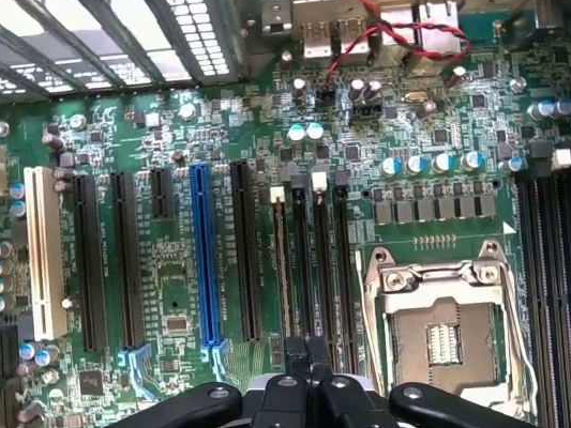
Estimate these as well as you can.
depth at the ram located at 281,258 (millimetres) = 213
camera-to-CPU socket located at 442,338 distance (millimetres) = 211
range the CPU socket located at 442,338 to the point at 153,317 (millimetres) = 147
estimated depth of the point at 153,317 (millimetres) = 213
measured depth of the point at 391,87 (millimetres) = 221
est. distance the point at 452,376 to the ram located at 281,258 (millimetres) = 104
